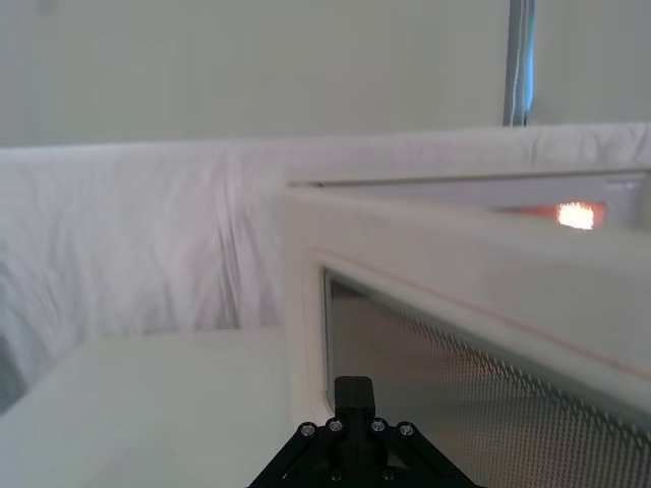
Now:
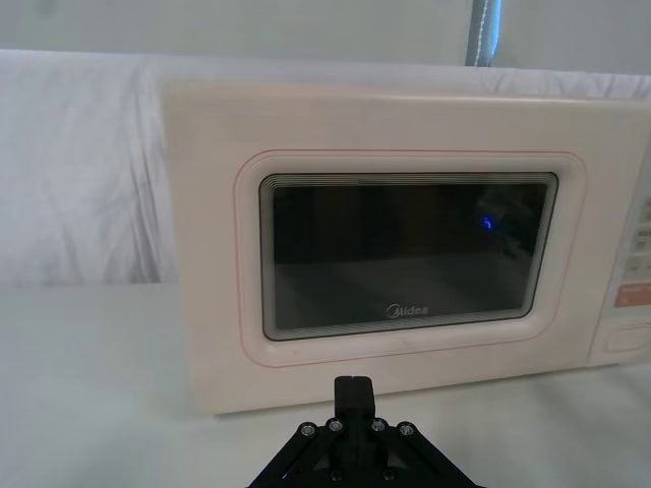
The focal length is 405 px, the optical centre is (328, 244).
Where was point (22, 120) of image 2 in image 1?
[136, 197]
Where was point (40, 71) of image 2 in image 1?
[151, 158]
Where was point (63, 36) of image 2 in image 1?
[158, 122]
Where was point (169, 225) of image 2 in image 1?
[248, 277]
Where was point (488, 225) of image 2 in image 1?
hidden
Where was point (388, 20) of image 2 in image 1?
[429, 87]
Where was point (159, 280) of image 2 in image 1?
[239, 325]
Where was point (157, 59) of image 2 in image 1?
[240, 142]
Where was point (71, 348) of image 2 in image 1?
[184, 385]
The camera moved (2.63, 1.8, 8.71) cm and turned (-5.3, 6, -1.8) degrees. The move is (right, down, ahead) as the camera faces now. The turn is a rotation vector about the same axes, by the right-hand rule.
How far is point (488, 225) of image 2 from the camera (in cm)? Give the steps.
Same point in image 1: hidden, so can't triangulate
Depth by eye ≈ 30.9 cm
